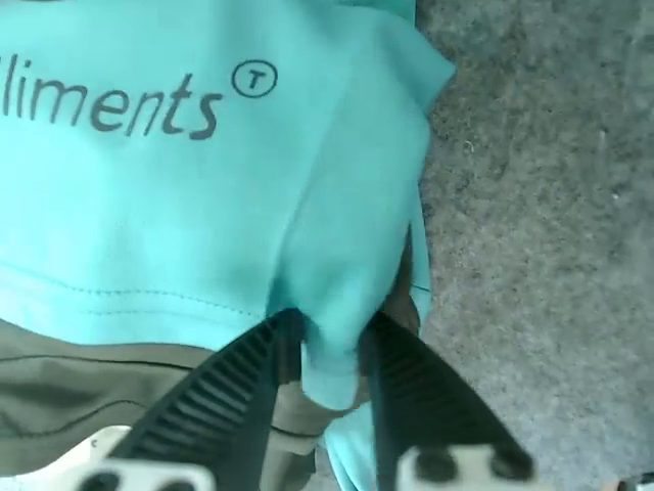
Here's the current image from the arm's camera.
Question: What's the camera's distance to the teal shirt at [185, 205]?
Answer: Around 5 inches.

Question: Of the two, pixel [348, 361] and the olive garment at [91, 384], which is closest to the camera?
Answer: Pixel [348, 361].

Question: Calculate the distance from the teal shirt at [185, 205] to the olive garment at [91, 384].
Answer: Around 3 inches.

